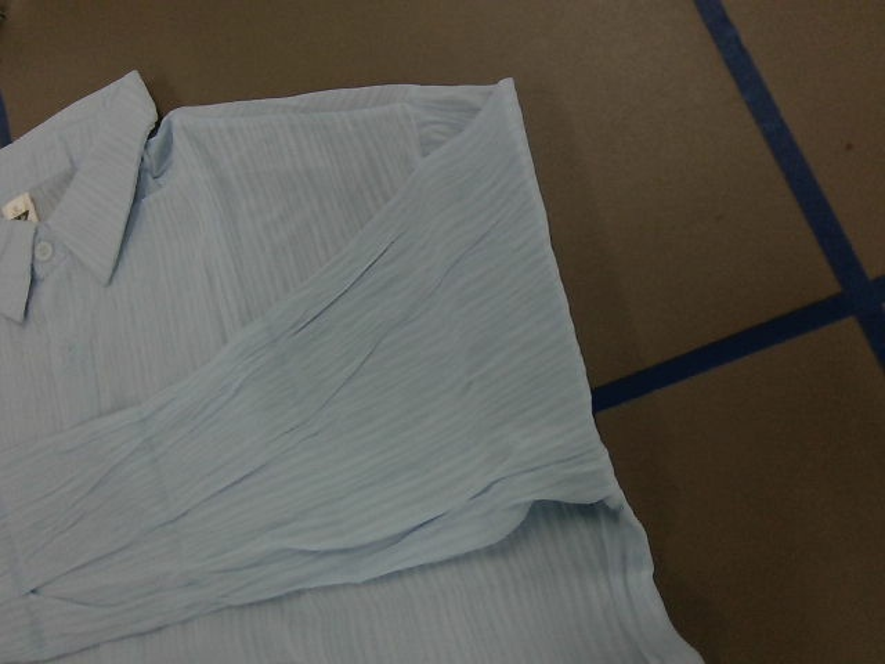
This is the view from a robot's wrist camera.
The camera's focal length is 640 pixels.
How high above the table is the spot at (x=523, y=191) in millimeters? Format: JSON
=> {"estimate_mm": 15}
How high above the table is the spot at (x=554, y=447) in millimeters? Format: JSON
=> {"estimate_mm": 20}
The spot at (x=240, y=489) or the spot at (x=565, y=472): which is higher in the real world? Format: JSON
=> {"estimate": "spot at (x=565, y=472)"}
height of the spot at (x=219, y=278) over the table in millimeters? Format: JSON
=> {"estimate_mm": 0}
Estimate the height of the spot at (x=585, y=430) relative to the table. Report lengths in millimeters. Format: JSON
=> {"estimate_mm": 19}
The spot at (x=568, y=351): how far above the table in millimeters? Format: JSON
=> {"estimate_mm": 17}
